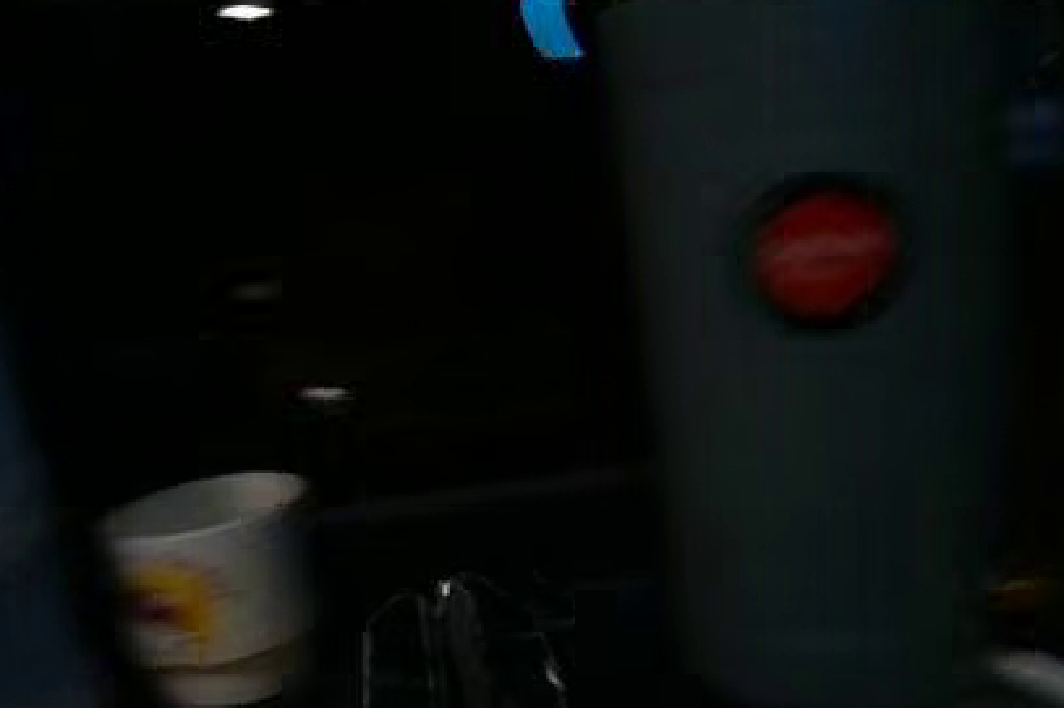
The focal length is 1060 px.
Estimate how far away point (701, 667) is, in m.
0.39
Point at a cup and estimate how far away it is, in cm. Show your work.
Pixel: (205, 555)
Edges: (200, 481), (232, 704)
Span in pixels = √((232 − 200)² + (704 − 481)²) = 225 px
Physical span ≈ 9.9 cm
Depth = focal length × physical span ÷ span in pixels = 1060 × 9.9 ÷ 225 = 46.6 cm
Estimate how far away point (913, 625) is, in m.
0.34
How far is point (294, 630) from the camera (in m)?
0.45
